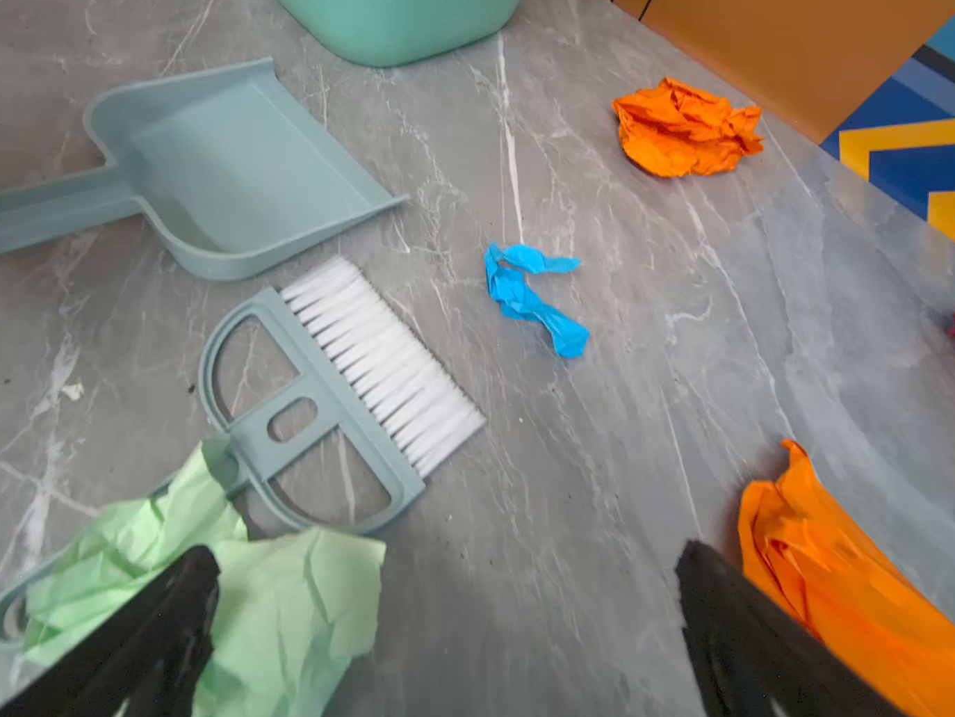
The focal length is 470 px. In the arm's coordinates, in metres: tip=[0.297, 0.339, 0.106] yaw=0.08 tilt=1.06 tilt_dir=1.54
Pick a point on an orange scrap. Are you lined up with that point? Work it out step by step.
Orange scrap: at (683, 130)
Going straight down, the gripper lands at: (392, 596)
Offset right in the picture ~ 0.188 m
Offset up in the picture ~ 0.267 m
Picture right, in the arm's axes = (cos(yaw), sin(yaw)) = (cos(0.08), sin(0.08)) = (0.997, 0.080)
Picture up, in the arm's axes = (-sin(yaw), cos(yaw)) = (-0.080, 0.997)
Move = offset right * picture right + offset up * picture up = 0.188 * (0.997, 0.080) + 0.267 * (-0.080, 0.997) = (0.166, 0.281) m
Target = tip + move = (0.297, 0.339) + (0.166, 0.281) = (0.463, 0.620) m
Distance to move = sqrt(0.166**2 + 0.281**2) = 0.326 m
Lined up (within 0.02 m)? 0.326 >= 0.02, so no
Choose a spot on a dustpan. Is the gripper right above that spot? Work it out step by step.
Dustpan: at (243, 185)
Going straight down, the gripper lands at: (392, 596)
Offset right in the picture ~ -0.090 m
Offset up in the picture ~ 0.176 m
Picture right, in the arm's axes = (cos(yaw), sin(yaw)) = (cos(0.08), sin(0.08)) = (0.997, 0.080)
Picture up, in the arm's axes = (-sin(yaw), cos(yaw)) = (-0.080, 0.997)
Move = offset right * picture right + offset up * picture up = -0.090 * (0.997, 0.080) + 0.176 * (-0.080, 0.997) = (-0.104, 0.168) m
Target = tip + move = (0.297, 0.339) + (-0.104, 0.168) = (0.193, 0.507) m
Distance to move = sqrt((-0.104)**2 + 0.168**2) = 0.198 m
Lined up (within 0.02 m)? 0.198 >= 0.02, so no
